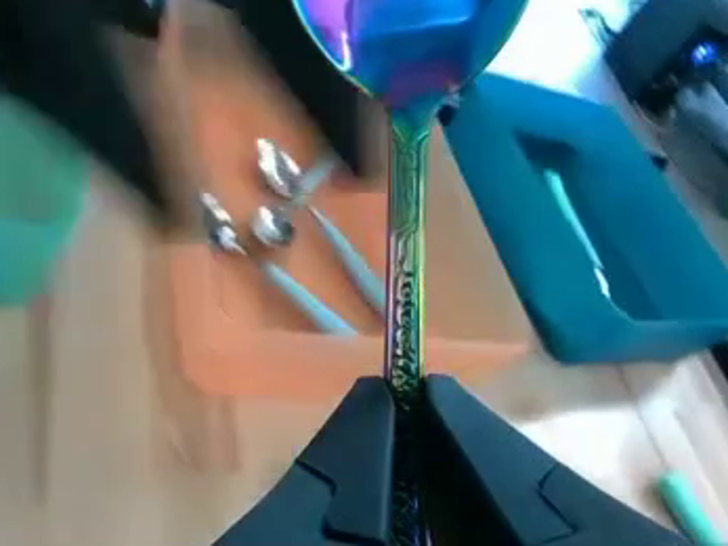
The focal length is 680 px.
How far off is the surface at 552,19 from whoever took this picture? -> 372.8 cm
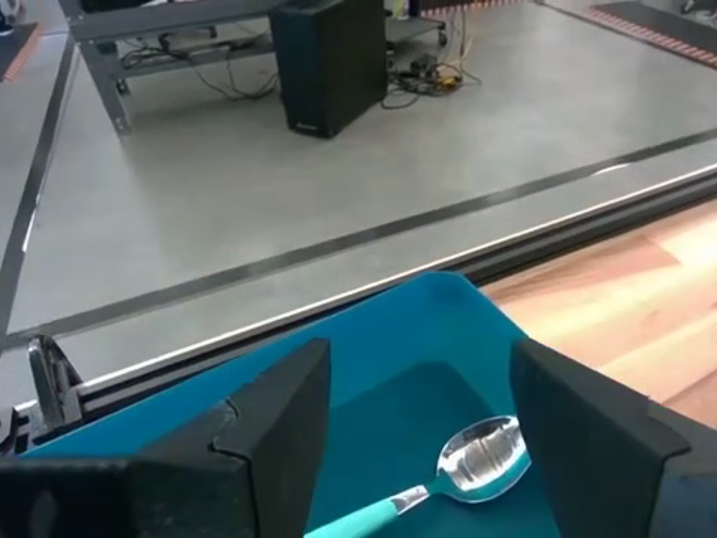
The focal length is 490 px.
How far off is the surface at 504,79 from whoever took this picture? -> 283.9 cm
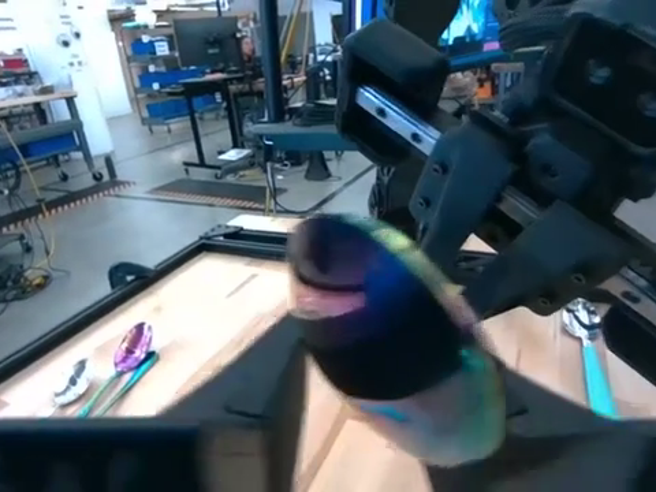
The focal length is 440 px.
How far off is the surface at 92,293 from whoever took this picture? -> 255.9 cm
